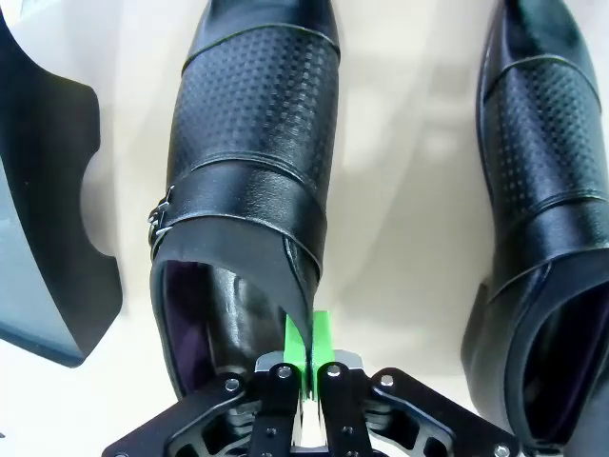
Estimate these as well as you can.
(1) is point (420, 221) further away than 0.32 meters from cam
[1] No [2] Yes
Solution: 1
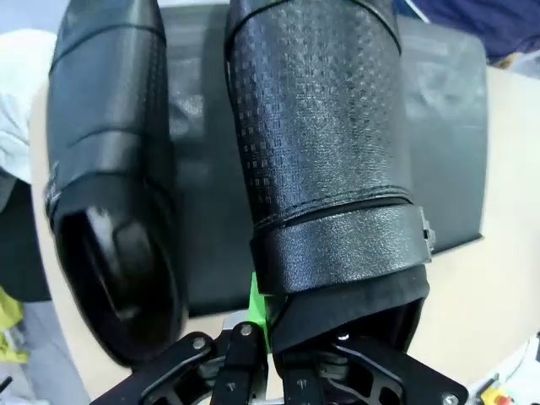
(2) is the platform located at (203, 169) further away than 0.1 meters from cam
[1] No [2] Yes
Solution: 2
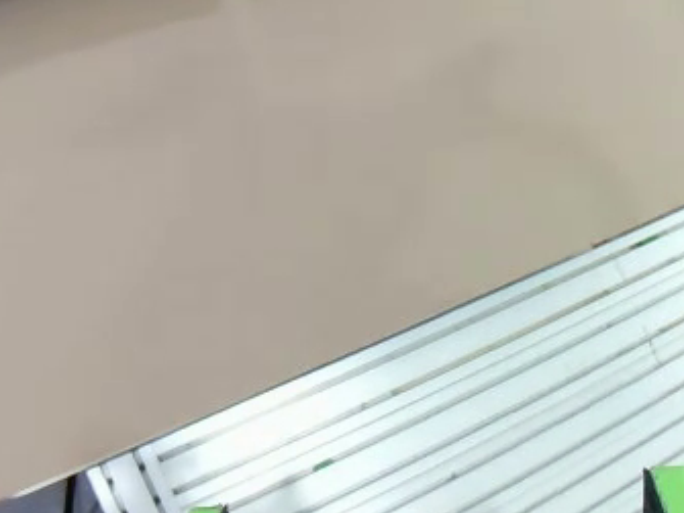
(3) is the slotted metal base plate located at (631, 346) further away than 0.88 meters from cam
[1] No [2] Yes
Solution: 1
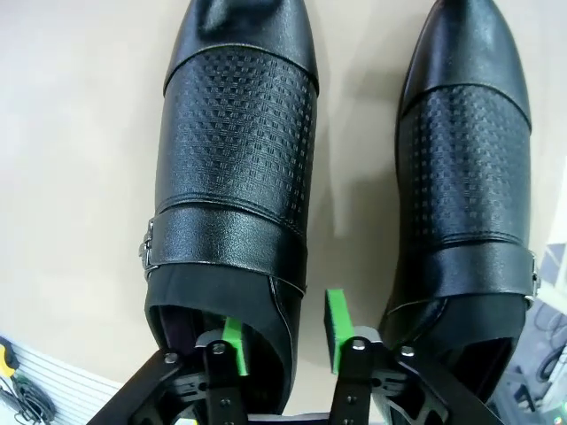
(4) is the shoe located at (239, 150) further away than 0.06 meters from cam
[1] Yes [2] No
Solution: 1
